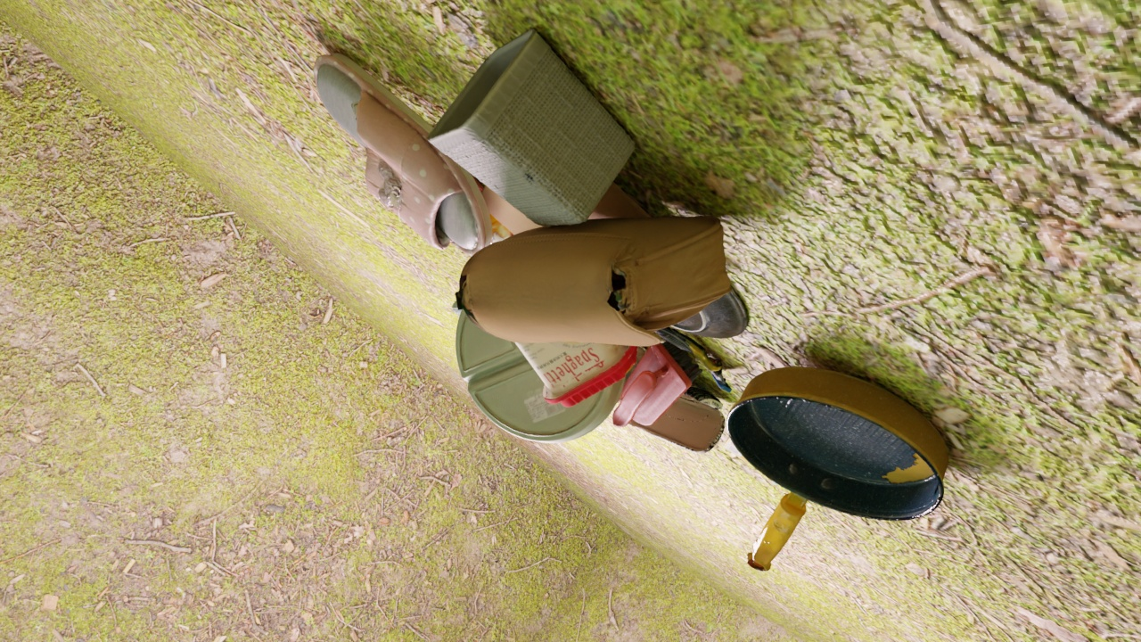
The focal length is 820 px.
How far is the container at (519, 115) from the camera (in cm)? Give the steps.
Edge pixels: (471, 77), (612, 184)
Physical size parallel to the image plane ≈ 13.0 cm
Apparent size = √((612 - 471)² + (184 - 77)²) = 177 px
Distance = focal length × physical size / apparent size = 820 × 13.0 / 177 = 60.2 cm
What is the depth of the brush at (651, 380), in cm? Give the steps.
Edge pixels: (613, 423), (676, 361)
Physical size parallel to the image plane ≈ 10.3 cm
Apparent size = √((676 - 613)² + (423 - 361)²) = 88 px
Distance = focal length × physical size / apparent size = 820 × 10.3 / 88 = 96.0 cm
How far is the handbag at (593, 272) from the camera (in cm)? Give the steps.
Edge pixels: (456, 293), (731, 284)
Physical size parallel to the image plane ≈ 21.6 cm
Apparent size = √((731 - 456)² + (293 - 284)²) = 275 px
Distance = focal length × physical size / apparent size = 820 × 21.6 / 275 = 64.4 cm
